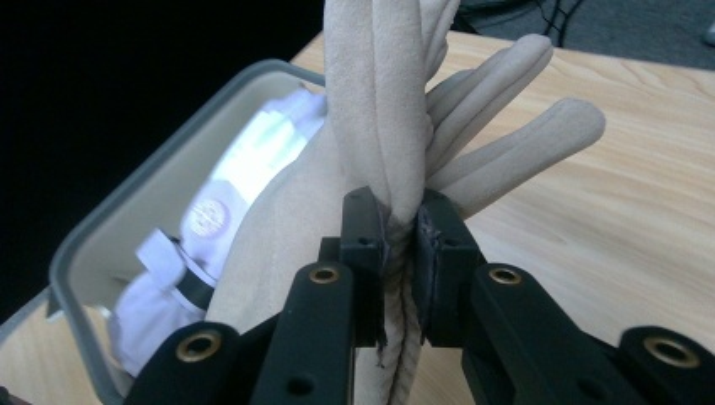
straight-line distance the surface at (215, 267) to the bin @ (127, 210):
13.8 cm.
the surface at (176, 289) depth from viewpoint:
25.3 cm.
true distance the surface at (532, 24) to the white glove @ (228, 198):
135.3 cm.
